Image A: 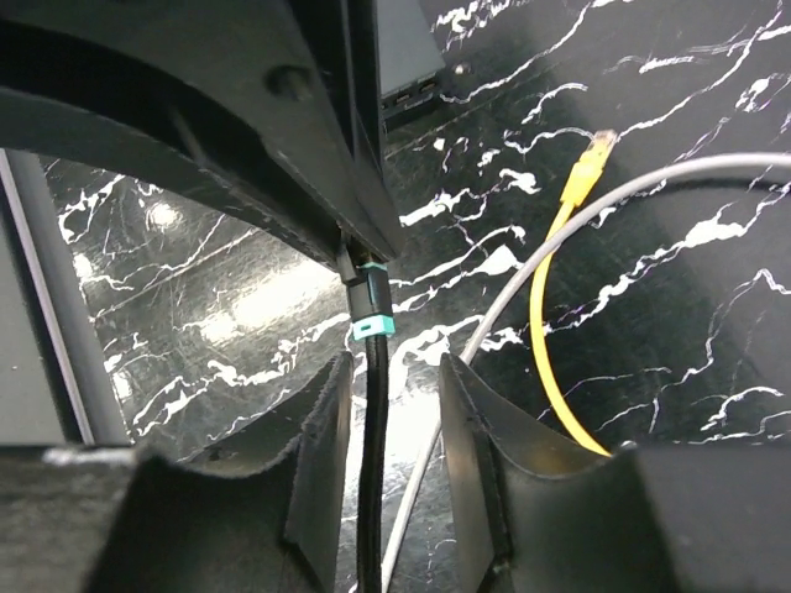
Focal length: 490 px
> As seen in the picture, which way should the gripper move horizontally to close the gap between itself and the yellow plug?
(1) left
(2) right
(2)
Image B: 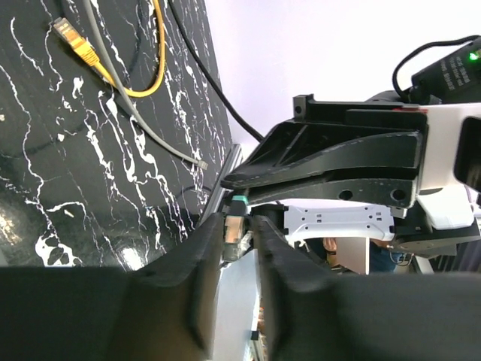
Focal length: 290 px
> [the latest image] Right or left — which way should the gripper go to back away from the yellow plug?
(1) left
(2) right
(2)
